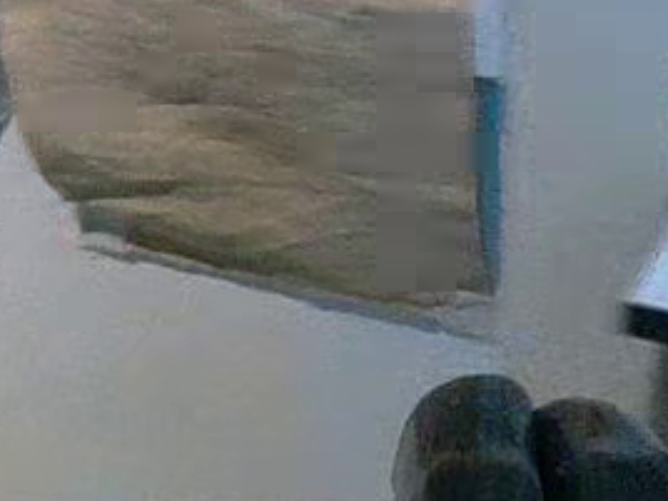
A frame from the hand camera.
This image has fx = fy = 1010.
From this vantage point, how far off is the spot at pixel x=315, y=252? 60.9 centimetres.
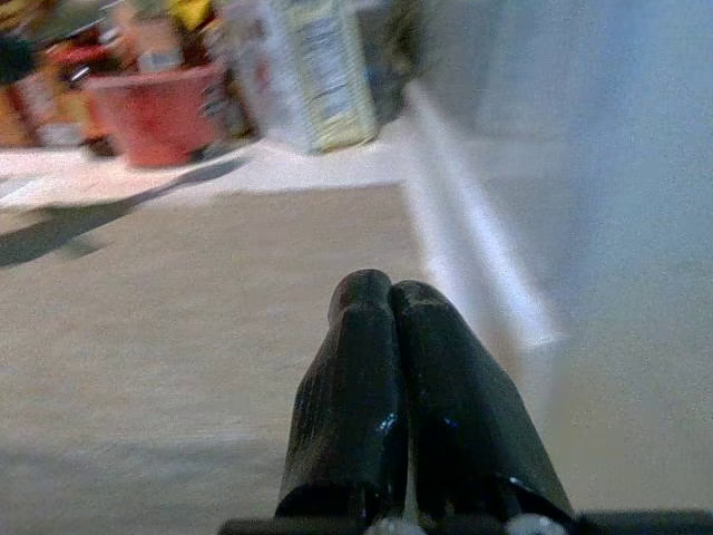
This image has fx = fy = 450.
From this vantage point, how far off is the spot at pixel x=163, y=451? 14.4 centimetres.
